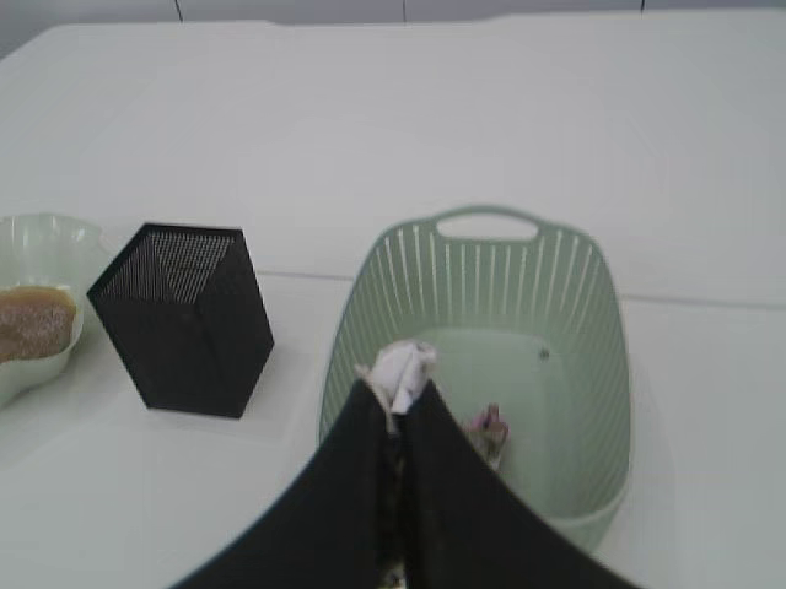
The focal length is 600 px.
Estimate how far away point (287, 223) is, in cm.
58.5
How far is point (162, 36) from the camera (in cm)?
100.3
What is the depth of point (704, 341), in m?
0.435
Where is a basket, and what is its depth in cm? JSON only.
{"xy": [520, 313], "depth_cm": 44.4}
